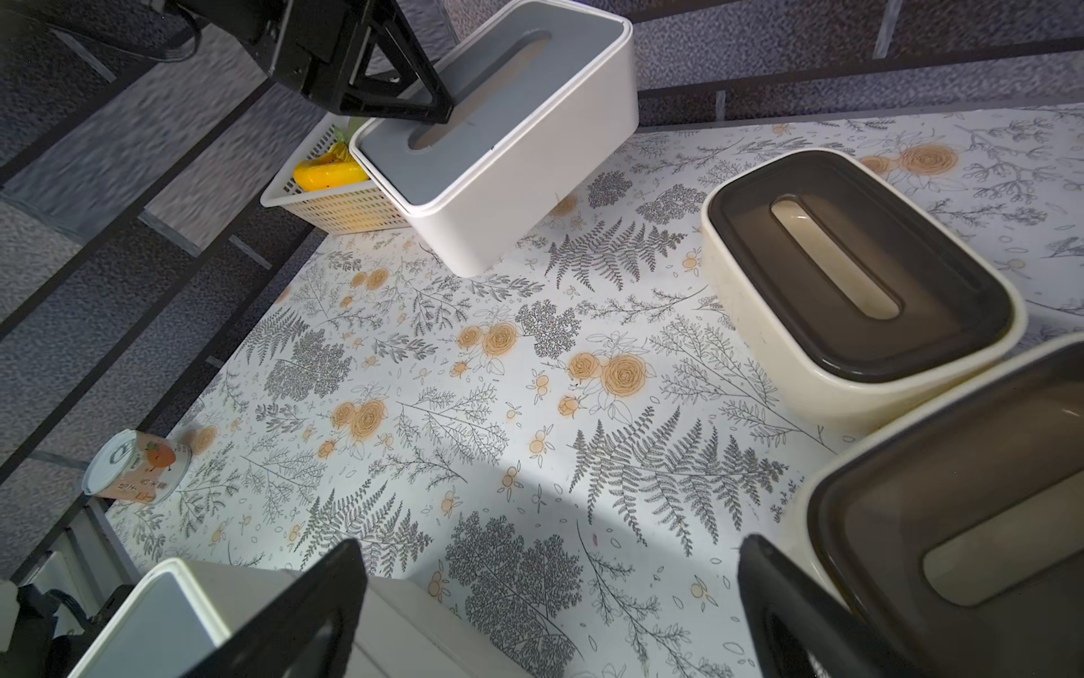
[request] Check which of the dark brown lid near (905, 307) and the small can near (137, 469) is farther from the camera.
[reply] The small can
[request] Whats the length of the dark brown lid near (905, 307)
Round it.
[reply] Approx. 18 cm
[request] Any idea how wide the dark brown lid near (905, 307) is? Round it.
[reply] Approx. 12 cm
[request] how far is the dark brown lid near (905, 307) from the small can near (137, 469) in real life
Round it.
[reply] Approx. 75 cm
